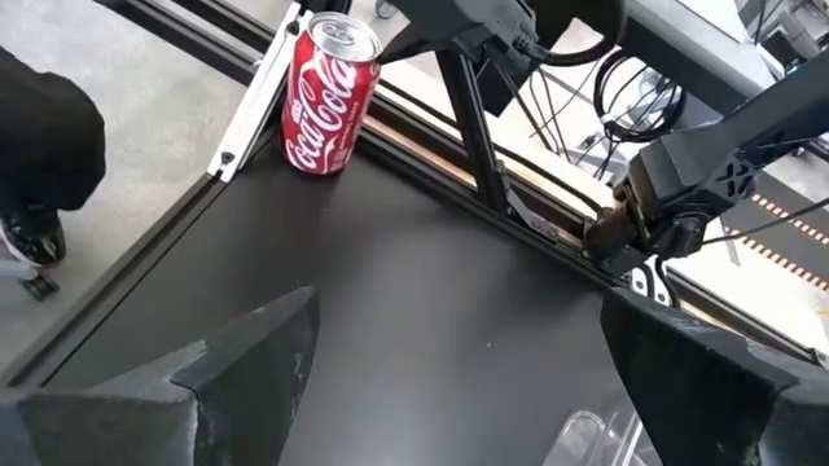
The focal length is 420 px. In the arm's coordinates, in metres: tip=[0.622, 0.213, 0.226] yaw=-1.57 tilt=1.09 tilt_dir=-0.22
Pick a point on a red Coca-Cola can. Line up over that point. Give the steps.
Red Coca-Cola can: pixel (334, 69)
Spot straight below the gripper: (299, 463)
Offset right in the image ~ -0.042 m, after correcting for the viewing angle (in raw pixels, the point is right of the landing spot)
Offset up in the image ~ 0.221 m
Image right, in the arm's axes = (cos(yaw), sin(yaw)) = (cos(-1.57), sin(-1.57)) = (0.001, -1.000)
Image up, in the arm's axes = (-sin(yaw), cos(yaw)) = (1.000, 0.001)
Move = offset right * image right + offset up * image up = -0.042 * (0.001, -1.000) + 0.221 * (1.000, 0.001) = (0.221, 0.042) m
Target = tip + move = (0.622, 0.213) + (0.221, 0.042) = (0.843, 0.255) m
Distance to move = sqrt(0.221**2 + 0.042**2) = 0.225 m
Lined up to begin with (within 0.02 m)? 0.225 >= 0.02, so no
